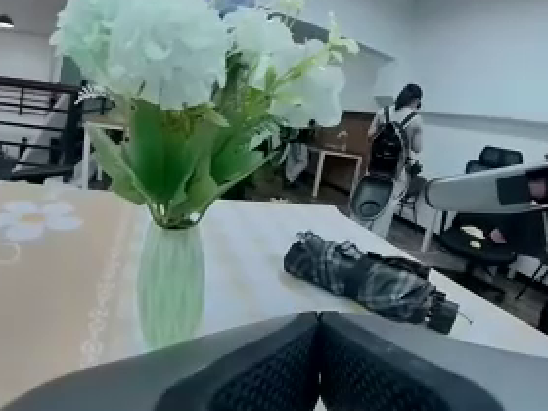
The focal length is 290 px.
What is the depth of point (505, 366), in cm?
6.3
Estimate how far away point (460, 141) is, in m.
3.22
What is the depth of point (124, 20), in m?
0.09
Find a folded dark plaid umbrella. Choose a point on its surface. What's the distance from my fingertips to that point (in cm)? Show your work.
Where the fingertips would meet: at (335, 307), depth ≈ 11.0 cm
Folded dark plaid umbrella: at (366, 276), depth ≈ 37.6 cm
Forward = object depth - fingertip depth = 37.6 - 11.0 = 26.6 cm
Right of the fingertips ≈ 6.1 cm
Down from the fingertips ≈ 8.7 cm
Distance = √(forward² + right² + down²) = √(26.6² + 6.1² + 8.7²) = 28.6 cm
